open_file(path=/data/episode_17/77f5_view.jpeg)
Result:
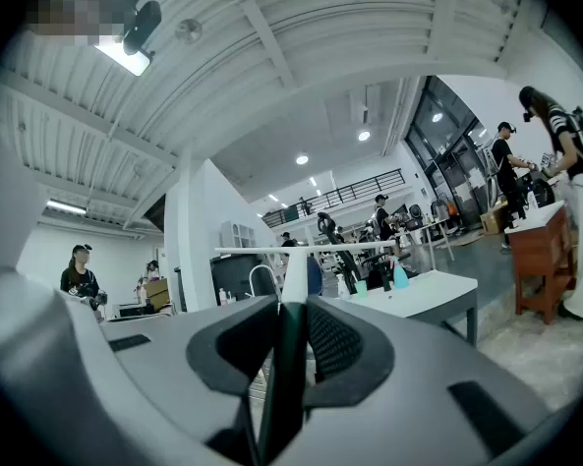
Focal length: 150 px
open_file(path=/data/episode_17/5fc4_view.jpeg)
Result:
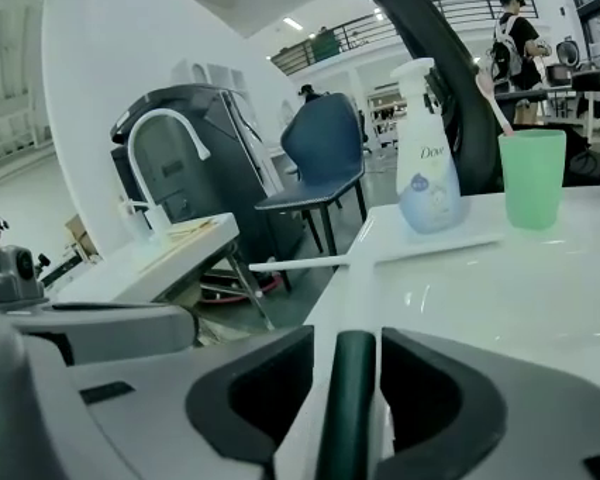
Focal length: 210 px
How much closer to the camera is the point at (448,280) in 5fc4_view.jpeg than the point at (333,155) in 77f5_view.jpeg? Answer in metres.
5.71 m

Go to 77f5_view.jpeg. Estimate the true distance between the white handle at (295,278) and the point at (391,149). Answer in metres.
approximately 7.69 m

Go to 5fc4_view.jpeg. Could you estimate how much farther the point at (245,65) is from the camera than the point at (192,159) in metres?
approximately 1.66 m

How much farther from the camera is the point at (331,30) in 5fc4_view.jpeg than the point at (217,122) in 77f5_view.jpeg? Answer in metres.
2.35 m

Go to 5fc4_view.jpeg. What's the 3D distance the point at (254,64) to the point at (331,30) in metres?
approximately 2.95 m

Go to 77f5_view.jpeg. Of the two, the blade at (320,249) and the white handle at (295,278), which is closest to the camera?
the white handle

